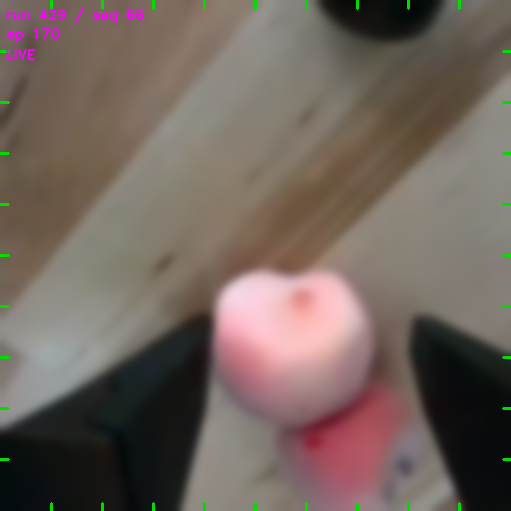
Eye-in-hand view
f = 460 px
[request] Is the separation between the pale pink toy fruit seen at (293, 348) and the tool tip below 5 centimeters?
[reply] Yes
